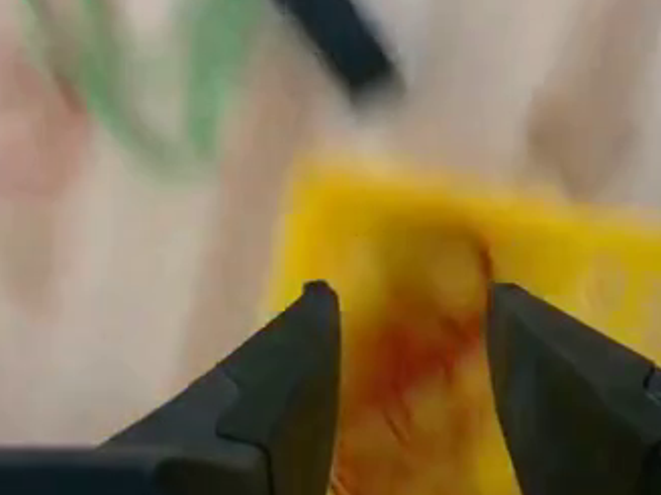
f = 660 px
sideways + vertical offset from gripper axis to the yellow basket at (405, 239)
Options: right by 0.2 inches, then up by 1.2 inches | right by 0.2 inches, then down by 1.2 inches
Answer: right by 0.2 inches, then down by 1.2 inches
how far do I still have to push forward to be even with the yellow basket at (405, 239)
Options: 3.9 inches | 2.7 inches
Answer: 3.9 inches
